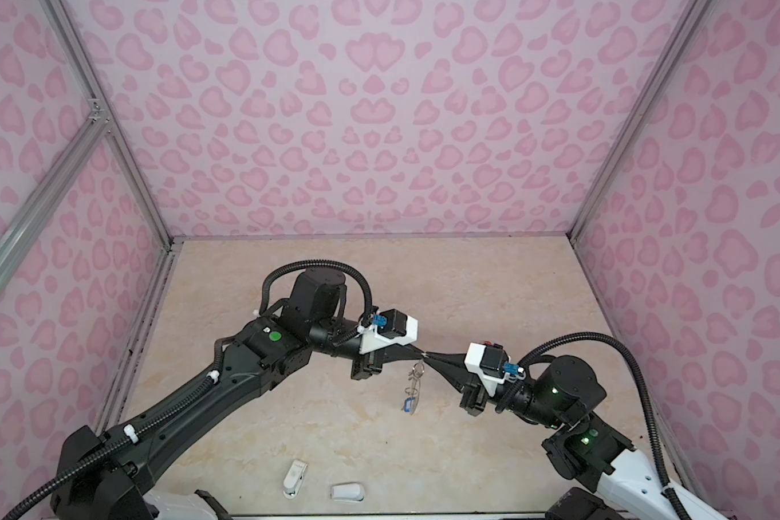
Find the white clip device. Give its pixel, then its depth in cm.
(293, 480), 78.4 cm
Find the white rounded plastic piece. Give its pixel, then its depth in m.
(346, 492), 0.786 m
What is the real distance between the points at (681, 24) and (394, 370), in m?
0.857
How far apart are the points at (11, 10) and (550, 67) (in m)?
1.004
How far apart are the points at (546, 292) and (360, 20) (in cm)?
77.5
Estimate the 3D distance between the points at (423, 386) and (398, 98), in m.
0.640
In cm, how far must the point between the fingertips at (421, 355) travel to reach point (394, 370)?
5.1
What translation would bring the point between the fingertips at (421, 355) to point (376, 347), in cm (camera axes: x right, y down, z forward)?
-7.3, -2.4, -7.2
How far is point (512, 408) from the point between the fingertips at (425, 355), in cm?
14.2
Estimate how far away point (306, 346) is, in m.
0.561
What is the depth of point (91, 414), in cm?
93.1
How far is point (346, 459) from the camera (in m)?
0.845
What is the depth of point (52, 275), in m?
0.817
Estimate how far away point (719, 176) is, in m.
0.793
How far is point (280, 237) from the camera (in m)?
1.251
